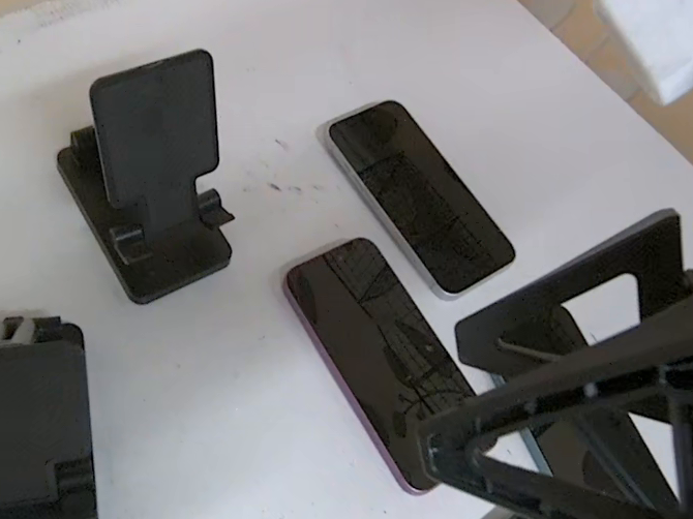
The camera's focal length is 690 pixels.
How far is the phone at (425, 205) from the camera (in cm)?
47.5
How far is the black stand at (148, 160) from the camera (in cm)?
39.0
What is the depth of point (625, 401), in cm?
15.2
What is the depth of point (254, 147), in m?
0.484
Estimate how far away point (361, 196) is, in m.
0.480
